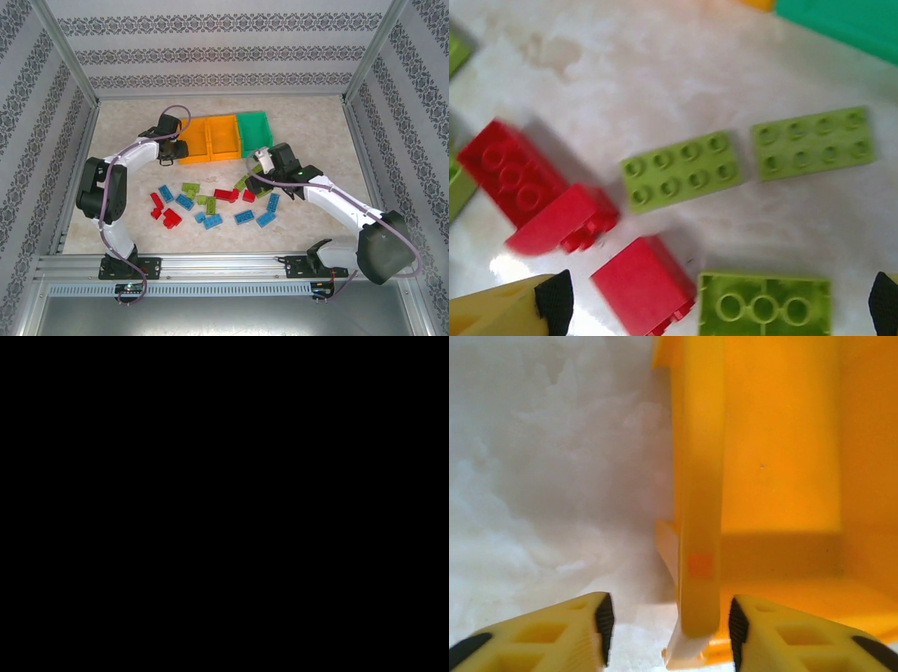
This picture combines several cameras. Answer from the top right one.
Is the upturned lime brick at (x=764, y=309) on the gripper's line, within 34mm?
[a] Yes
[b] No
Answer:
[b]
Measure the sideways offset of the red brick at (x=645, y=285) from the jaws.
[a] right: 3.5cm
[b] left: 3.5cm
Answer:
[b]
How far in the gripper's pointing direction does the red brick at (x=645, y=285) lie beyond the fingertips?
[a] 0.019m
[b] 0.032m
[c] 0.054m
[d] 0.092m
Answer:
[c]
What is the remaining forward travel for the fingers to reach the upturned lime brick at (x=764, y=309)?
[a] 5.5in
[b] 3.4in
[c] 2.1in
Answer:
[c]
